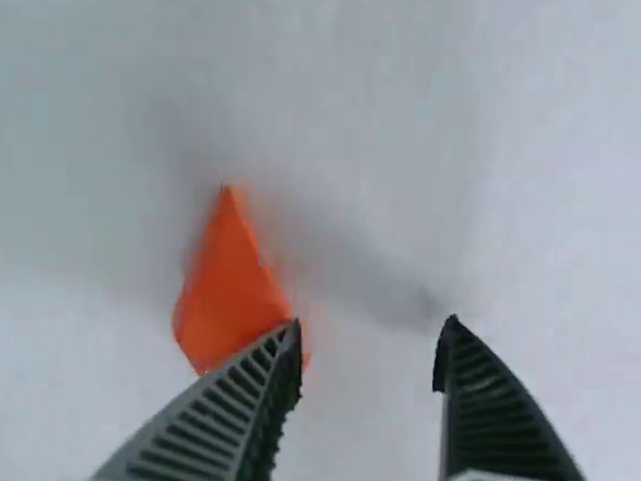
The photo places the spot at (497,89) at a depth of 0.096m.
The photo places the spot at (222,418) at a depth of 0.091m.
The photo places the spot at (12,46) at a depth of 0.096m.
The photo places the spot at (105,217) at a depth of 0.114m.
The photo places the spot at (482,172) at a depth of 0.104m.
